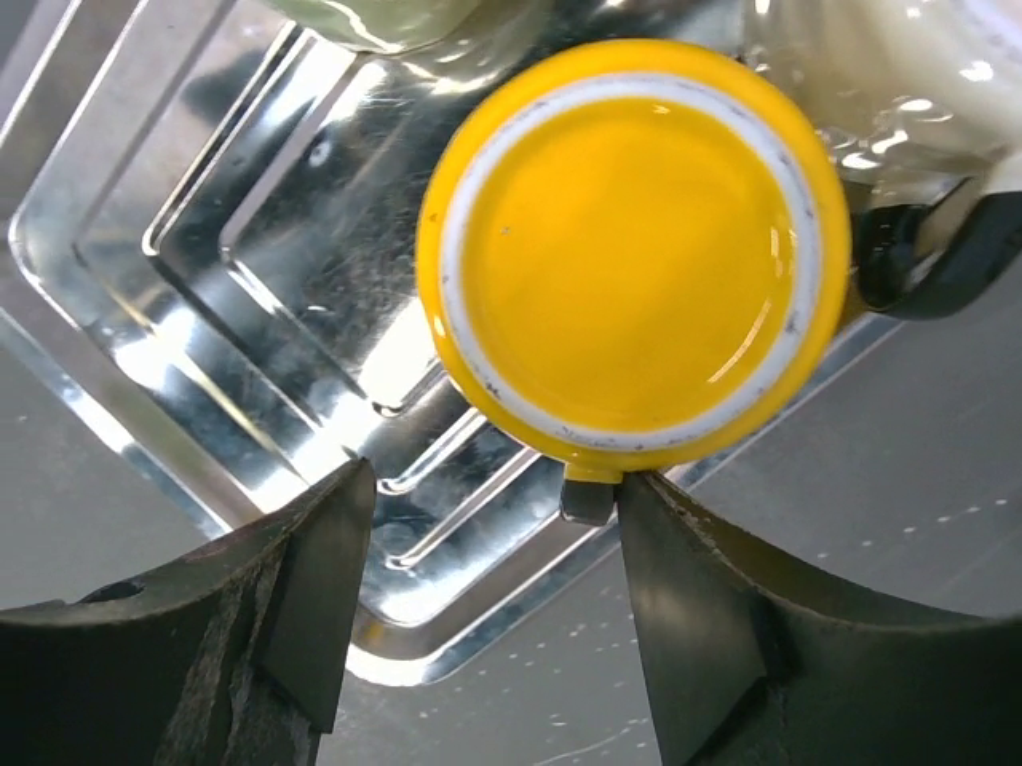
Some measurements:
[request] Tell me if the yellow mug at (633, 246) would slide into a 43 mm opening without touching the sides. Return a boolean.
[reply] false
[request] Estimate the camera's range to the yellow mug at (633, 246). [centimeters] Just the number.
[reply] 11.3
